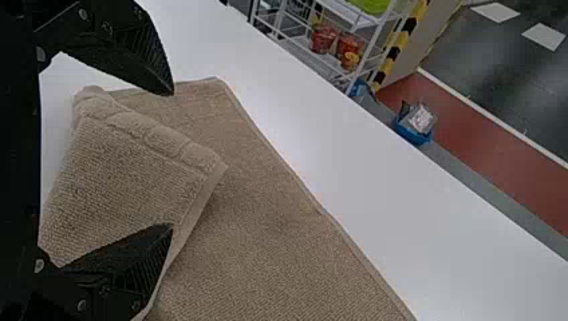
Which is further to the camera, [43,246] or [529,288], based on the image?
[529,288]

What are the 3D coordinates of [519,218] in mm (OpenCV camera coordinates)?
(1315, 333, 1606)

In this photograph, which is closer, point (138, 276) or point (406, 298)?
point (138, 276)

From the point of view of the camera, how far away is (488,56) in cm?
353.0

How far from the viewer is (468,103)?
2.451 m

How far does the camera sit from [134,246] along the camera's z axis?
0.467 ft

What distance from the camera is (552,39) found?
5260mm

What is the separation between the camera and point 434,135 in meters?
1.955

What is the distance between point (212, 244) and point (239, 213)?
35 millimetres

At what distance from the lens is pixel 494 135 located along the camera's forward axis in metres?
2.190

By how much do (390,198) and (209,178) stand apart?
0.658 ft

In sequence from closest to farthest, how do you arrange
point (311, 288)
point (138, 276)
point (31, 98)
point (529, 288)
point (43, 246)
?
point (31, 98) → point (138, 276) → point (43, 246) → point (311, 288) → point (529, 288)

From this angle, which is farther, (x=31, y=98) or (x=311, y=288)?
(x=311, y=288)

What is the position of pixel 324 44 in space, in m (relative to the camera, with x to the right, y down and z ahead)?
(0.198, -0.558, 1.406)

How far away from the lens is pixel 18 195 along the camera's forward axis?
9.1 centimetres

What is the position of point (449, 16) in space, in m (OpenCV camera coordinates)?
(1.237, -1.070, 2.150)

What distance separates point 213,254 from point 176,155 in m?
0.080

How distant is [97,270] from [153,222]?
0.278 feet

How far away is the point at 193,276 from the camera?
0.647ft

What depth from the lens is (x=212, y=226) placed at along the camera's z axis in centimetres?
22.7

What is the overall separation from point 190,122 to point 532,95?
3892 mm

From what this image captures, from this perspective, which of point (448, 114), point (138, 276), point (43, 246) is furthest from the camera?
point (448, 114)

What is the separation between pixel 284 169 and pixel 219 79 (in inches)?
6.00
